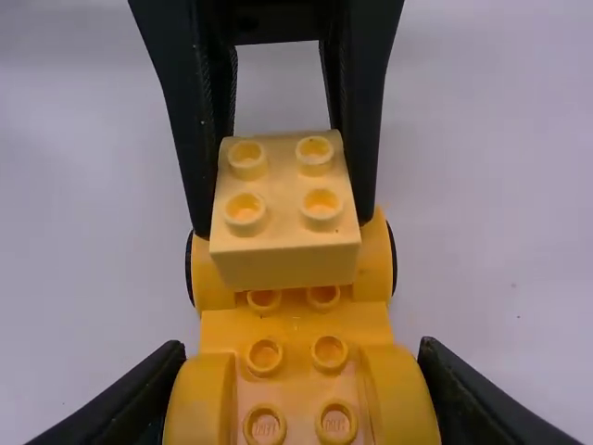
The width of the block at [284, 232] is 1.3 in.
